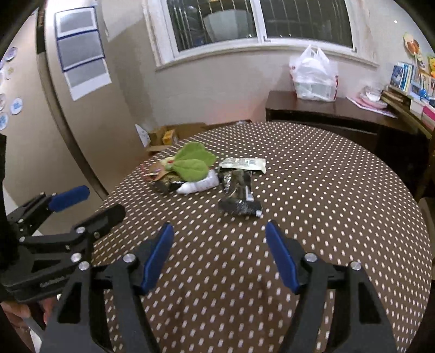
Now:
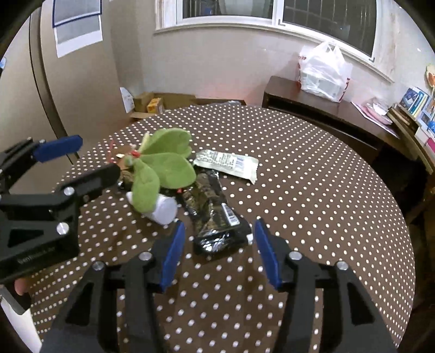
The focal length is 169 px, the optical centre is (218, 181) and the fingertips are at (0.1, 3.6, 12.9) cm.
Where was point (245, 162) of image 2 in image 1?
[256, 161]
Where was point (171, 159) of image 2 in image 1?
[197, 164]
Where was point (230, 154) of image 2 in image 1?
[244, 158]
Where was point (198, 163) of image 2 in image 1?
[223, 165]
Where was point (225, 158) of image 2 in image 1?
[241, 161]
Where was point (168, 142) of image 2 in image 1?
[192, 151]
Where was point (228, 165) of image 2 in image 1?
[244, 163]
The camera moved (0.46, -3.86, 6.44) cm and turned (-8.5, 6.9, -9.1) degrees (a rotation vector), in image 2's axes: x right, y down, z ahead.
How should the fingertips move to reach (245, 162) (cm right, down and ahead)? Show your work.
In image 1: (256, 161)
Lens distortion: small
Corrected for the turn = (256, 161) rotated by (8.5, -6.9, 9.1) degrees = (241, 140)
Disparity in y = 140 − 162 = -22 px
Pixels from centre = 140 − 181 = -41 px
Depth = (focal length × move down − pixels from centre × move ahead) ÷ disparity = (169 × (-3.86) − (-41) × 6.44) ÷ (-22) = (-652.34 − (-264.04)) ÷ (-22) = -388.3 ÷ (-22) = 17.7 cm
Right of the camera = (x − centre x) × depth ÷ focal length = (245 − 218) × 17.7 ÷ 169 = 2.8 cm
Down from the camera = (y − centre y) × depth ÷ focal length = (162 − 181) × 17.7 ÷ 169 = -2.0 cm
Offset = (right, down, depth) − fingertips = (2.8, -2.0, 17.7) − (0.1, 3.6, 12.9) = (2.7, -5.6, 4.8) cm
Is that point where the fingertips would close? no
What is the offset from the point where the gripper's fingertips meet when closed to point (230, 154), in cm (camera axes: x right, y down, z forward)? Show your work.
In image 1: (244, 158)
Lens distortion: small
Corrected for the turn = (244, 158) rotated by (8.5, -6.9, 9.1) degrees = (229, 135)
Disparity in y = 135 − 154 = -19 px
Pixels from centre = 135 − 181 = -46 px
Depth = (focal length × move down − pixels from centre × move ahead) ÷ disparity = (169 × (-3.86) − (-46) × 6.44) ÷ (-19) = (-652.34 − (-296.24)) ÷ (-19) = -356.1 ÷ (-19) = 18.7 cm
Right of the camera = (x − centre x) × depth ÷ focal length = (230 − 218) × 18.7 ÷ 169 = 1.3 cm
Down from the camera = (y − centre y) × depth ÷ focal length = (154 − 181) × 18.7 ÷ 169 = -3.0 cm
Offset = (right, down, depth) − fingertips = (1.3, -3.0, 18.7) − (0.1, 3.6, 12.9) = (1.2, -6.6, 5.8) cm
Is that point where the fingertips would close? no
